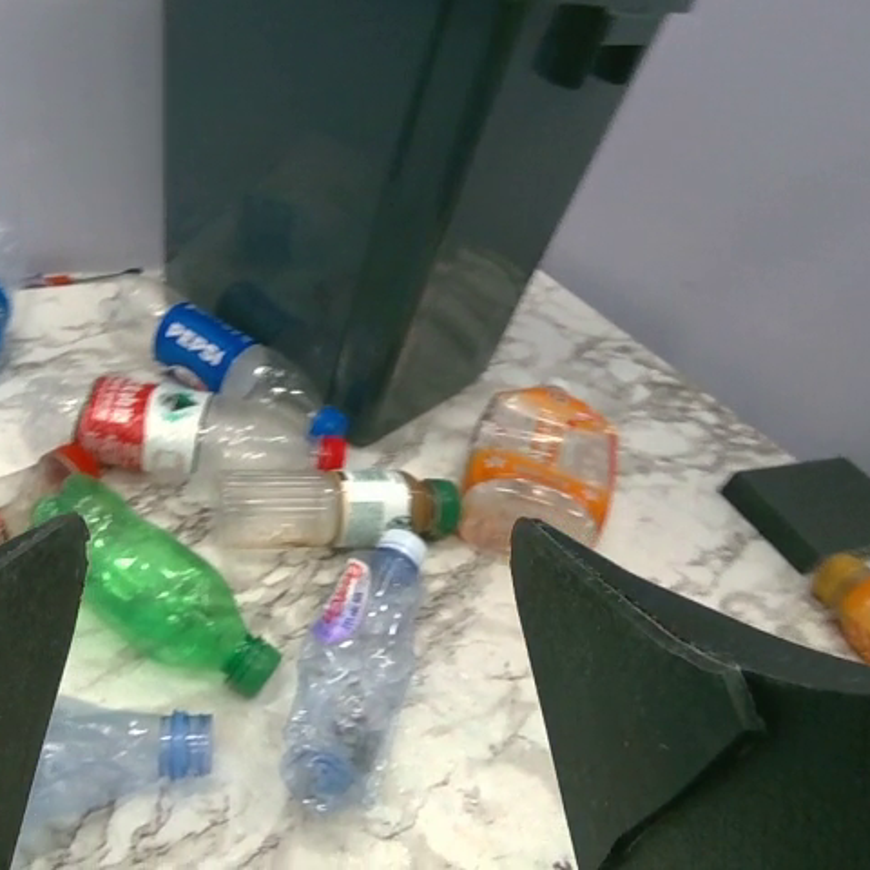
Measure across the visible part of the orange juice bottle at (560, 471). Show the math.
Actual size ≈ 10.9 cm
Endpoints: (466, 464), (614, 475)
Size in the image = √((614 - 466)² + (475 - 464)²) = 148 px
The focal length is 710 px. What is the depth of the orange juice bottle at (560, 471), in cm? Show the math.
Depth = focal length × actual size / size in the image = 710 × 10.9 / 148 = 52.3 cm
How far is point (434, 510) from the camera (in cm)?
49.2
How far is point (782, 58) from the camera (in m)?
0.685
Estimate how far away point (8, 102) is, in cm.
58.6
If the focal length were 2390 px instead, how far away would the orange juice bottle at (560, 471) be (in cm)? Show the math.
Depth = focal length × actual size / size in the image = 2390 × 10.9 / 148 = 176.0 cm
